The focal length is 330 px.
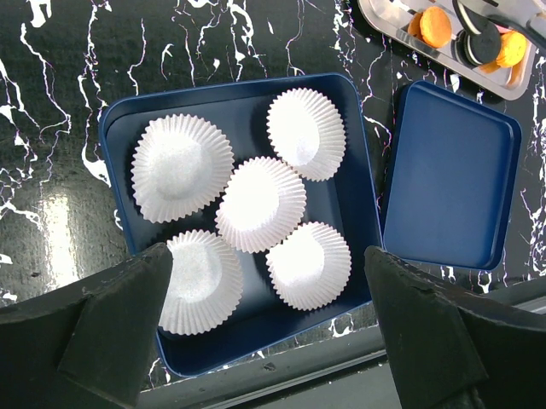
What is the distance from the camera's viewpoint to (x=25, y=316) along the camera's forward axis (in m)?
0.064

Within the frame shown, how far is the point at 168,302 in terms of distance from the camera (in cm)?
25.6

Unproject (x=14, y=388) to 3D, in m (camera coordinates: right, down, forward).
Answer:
(-0.048, 0.033, 0.061)

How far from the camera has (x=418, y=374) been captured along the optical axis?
9.5cm

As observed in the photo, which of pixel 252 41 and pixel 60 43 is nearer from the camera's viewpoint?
pixel 60 43

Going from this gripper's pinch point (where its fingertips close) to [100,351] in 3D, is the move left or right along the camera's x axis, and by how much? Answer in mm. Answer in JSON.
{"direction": "left", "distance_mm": 43}

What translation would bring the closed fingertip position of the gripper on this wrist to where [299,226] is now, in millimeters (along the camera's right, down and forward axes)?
(23, -4, 127)

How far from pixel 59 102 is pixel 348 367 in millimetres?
350

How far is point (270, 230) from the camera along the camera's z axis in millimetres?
273

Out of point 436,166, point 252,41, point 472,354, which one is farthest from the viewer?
point 436,166

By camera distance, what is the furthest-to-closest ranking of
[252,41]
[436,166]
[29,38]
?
[436,166]
[252,41]
[29,38]

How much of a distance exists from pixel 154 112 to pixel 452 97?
1.021ft

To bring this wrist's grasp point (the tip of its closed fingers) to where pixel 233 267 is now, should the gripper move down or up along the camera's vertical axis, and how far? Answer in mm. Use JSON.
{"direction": "down", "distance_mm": 27}

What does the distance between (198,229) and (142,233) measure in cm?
4.3

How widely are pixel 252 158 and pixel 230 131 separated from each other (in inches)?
1.13

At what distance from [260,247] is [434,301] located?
0.604 feet

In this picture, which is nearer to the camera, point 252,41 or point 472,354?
point 472,354

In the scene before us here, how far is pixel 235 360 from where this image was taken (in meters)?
0.226

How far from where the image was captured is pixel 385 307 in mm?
122

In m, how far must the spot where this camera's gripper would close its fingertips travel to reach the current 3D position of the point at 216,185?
0.112

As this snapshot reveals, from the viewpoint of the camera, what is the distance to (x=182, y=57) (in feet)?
0.846

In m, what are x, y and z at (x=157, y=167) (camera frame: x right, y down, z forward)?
(-0.089, -0.031, 0.252)

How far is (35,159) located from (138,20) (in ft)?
0.409

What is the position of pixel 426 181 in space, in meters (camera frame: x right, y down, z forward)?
(0.166, -0.029, 0.361)

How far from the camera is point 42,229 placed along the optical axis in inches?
9.04

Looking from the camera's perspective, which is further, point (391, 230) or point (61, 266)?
point (391, 230)

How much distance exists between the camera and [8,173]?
0.723 feet
